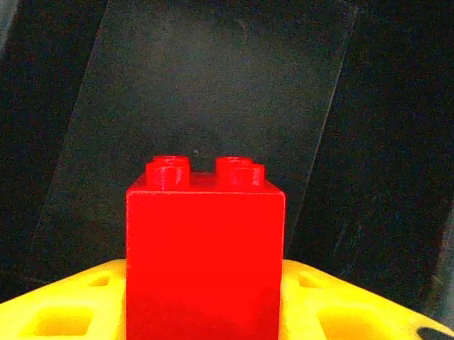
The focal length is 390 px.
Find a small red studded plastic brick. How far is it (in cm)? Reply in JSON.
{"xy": [205, 269], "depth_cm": 7.3}
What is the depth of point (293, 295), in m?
0.07
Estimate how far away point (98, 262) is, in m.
0.15
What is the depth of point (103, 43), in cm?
14.9
